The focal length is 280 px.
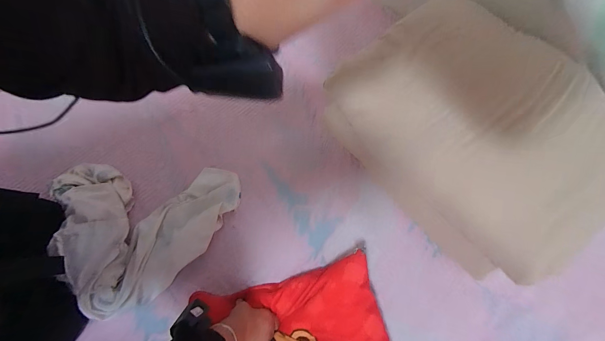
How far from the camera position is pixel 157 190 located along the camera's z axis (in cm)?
68.4

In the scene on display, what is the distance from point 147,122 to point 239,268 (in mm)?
446

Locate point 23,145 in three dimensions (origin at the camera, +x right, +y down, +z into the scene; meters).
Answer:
(-0.662, -0.059, 0.660)

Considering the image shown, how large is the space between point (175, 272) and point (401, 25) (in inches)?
27.06

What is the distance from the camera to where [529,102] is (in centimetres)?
45.2

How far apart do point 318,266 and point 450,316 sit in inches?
11.31

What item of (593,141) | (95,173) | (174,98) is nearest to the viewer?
(593,141)

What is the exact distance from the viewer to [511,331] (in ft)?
1.833

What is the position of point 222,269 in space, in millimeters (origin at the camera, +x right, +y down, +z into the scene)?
(-175, 215, 608)

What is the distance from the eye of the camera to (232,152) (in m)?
0.716

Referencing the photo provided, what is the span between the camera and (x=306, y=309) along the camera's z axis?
536 millimetres

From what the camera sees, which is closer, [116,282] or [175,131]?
[116,282]

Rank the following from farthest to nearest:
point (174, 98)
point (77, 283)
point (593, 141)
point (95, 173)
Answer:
point (174, 98) > point (95, 173) > point (77, 283) > point (593, 141)

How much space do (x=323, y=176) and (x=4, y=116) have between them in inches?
21.52

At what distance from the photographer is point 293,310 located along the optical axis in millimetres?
544

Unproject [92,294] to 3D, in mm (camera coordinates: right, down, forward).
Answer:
(-400, 236, 529)

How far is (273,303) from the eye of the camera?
56.4cm

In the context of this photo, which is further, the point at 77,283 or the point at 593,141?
the point at 77,283

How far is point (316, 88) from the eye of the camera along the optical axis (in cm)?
72.2

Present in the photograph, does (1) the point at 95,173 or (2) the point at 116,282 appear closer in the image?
(2) the point at 116,282

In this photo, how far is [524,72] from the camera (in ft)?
1.561

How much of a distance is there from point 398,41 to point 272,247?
0.503 metres

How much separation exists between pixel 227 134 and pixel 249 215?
22.3cm
